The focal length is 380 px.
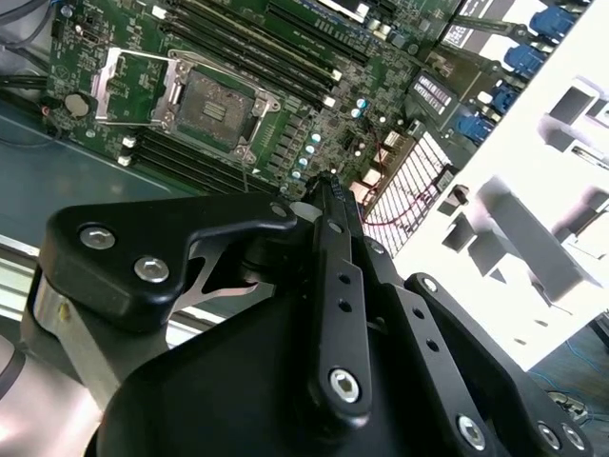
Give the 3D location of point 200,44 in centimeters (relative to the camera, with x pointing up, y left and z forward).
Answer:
(14.9, 8.5, 30.7)

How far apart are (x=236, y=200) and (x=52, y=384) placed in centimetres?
41.4

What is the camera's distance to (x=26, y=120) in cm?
35.2

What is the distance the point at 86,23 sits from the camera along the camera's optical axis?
303 millimetres

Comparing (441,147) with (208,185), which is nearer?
(441,147)

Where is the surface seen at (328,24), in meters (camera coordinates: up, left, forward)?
(0.160, -0.020, 0.297)

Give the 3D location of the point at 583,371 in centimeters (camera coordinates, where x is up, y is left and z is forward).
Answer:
(-68.5, -131.4, 174.6)

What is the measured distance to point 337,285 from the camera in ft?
0.30

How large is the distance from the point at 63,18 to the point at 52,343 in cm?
32.7

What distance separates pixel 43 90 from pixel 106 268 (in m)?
0.37

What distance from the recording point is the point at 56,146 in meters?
0.35

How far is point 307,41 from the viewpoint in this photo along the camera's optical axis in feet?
1.00

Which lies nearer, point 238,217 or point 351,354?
point 351,354

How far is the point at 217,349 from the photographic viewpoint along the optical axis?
0.228ft

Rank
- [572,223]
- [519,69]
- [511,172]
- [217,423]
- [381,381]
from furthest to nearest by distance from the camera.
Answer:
[572,223] → [511,172] → [519,69] → [381,381] → [217,423]

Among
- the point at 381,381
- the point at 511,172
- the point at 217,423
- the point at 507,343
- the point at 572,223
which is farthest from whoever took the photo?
the point at 507,343

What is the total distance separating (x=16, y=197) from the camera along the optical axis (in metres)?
0.27

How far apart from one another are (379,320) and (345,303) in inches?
0.72

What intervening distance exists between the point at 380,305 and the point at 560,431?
0.153 feet

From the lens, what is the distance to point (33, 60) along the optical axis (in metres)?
0.33

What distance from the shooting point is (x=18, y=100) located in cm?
35.5

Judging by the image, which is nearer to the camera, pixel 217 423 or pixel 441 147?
pixel 217 423

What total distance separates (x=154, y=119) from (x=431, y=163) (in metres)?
0.24
